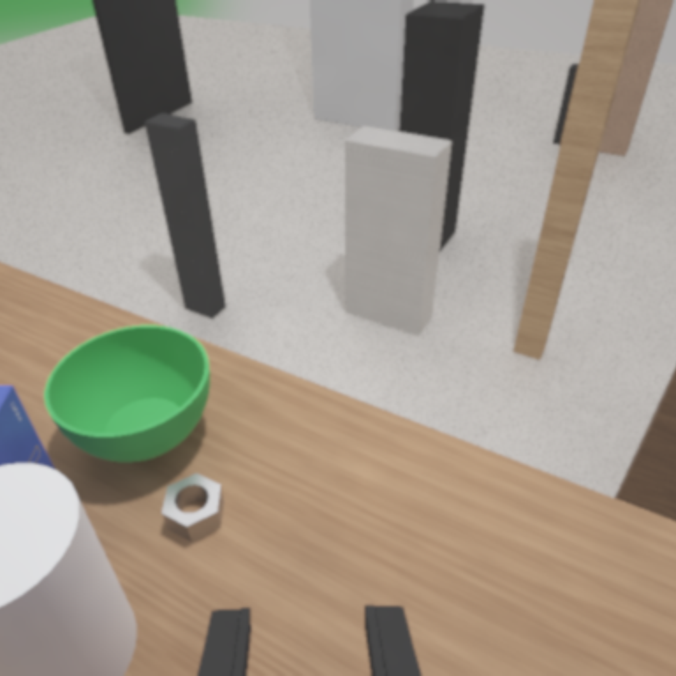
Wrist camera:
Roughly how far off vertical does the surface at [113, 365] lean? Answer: 22°
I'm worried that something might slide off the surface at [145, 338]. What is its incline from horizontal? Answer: 83°
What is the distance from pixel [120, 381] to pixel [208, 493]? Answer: 10 cm
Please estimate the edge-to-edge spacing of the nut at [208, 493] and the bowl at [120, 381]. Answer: 2 cm
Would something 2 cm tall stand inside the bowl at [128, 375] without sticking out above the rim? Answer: yep
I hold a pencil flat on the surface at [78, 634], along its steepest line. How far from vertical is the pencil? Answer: 0°
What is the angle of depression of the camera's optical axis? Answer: 40°
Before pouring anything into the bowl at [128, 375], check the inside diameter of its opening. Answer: 8 cm
